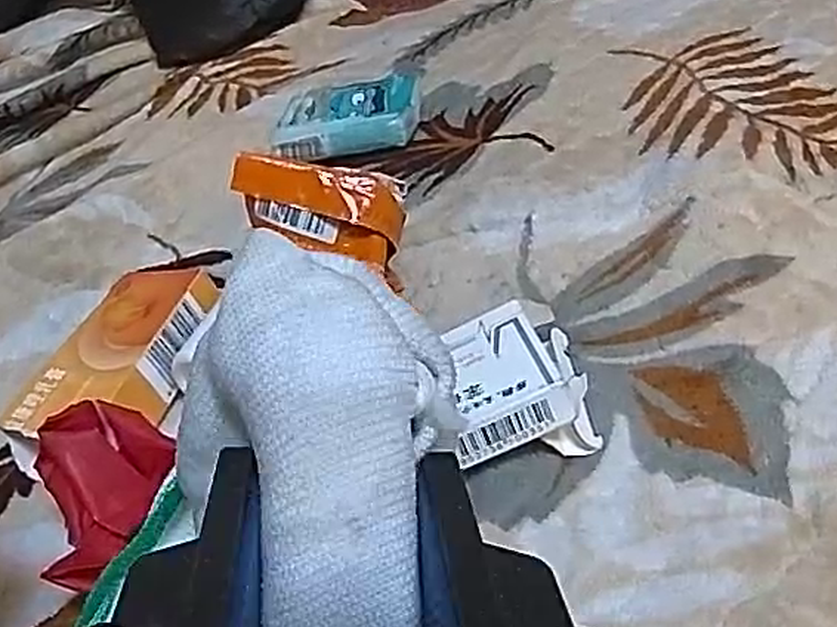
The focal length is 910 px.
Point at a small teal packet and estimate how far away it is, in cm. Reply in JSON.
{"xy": [349, 114], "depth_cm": 48.5}
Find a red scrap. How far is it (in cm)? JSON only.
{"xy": [101, 473], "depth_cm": 27.4}
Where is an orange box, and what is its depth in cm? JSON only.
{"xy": [113, 351], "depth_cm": 35.2}
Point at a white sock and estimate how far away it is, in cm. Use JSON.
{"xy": [330, 450], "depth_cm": 11.2}
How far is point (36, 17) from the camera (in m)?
0.748
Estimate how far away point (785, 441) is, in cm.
24.5
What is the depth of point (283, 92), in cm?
58.1
